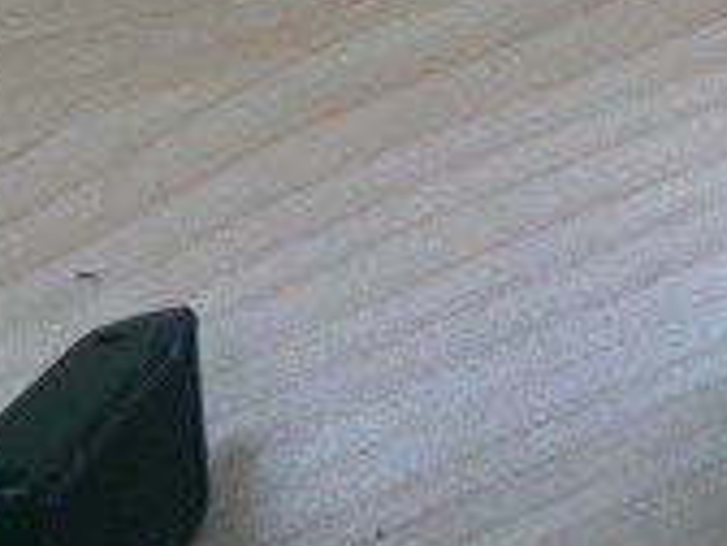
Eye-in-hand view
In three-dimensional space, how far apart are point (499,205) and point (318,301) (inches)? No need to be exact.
1
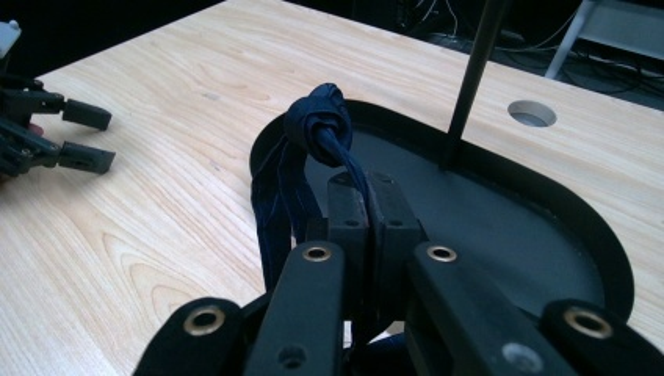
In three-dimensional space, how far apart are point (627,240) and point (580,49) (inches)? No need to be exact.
72
